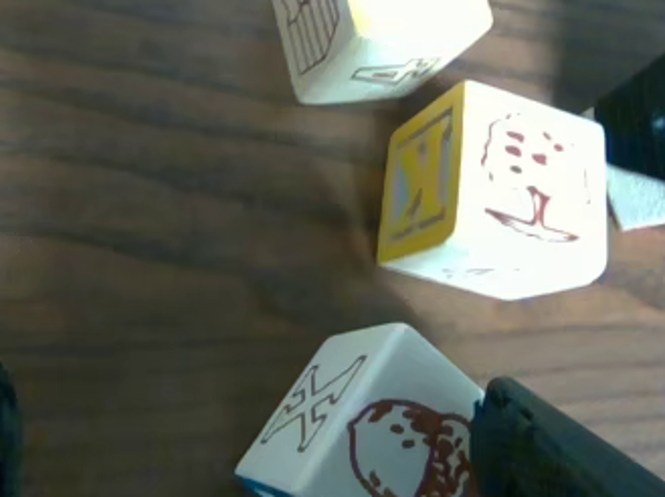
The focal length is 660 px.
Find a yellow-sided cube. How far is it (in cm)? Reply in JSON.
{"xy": [492, 231], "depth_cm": 11.3}
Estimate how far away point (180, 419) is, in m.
0.116
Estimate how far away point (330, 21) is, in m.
0.124
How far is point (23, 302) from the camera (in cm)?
11.4
